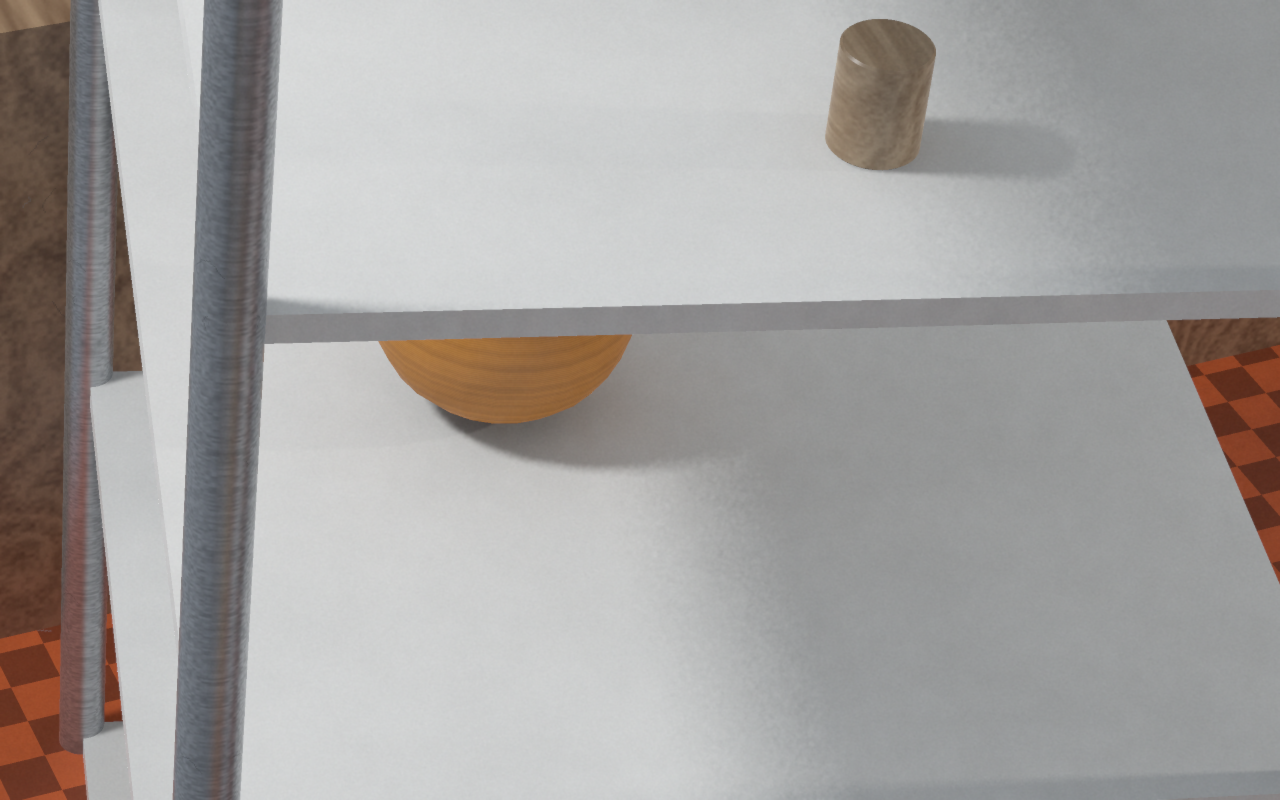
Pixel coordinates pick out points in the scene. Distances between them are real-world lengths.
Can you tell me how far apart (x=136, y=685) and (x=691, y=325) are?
0.335 meters

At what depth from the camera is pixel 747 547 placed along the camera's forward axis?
0.911m

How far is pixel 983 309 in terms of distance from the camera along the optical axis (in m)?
0.768

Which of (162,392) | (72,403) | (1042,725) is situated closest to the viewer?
(1042,725)

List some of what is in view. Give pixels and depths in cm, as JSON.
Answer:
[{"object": "cylinder", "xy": [880, 94], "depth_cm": 78.3}]

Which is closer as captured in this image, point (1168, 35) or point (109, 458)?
point (1168, 35)

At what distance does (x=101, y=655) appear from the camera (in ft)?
3.969

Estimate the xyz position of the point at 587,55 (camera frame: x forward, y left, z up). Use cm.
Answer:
(81.5, 1.0, 6.8)

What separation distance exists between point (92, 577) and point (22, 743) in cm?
7.3

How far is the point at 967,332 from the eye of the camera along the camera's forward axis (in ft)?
3.214

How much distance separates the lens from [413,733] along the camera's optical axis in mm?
854

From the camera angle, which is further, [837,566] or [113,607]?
[113,607]

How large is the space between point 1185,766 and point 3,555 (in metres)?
0.487

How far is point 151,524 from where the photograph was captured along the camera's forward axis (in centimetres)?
110.1

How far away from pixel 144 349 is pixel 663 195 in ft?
0.665

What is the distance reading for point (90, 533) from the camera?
3.860ft

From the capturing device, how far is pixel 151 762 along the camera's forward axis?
1031 millimetres

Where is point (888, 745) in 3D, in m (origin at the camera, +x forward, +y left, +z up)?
(0.865, -0.052, -0.072)
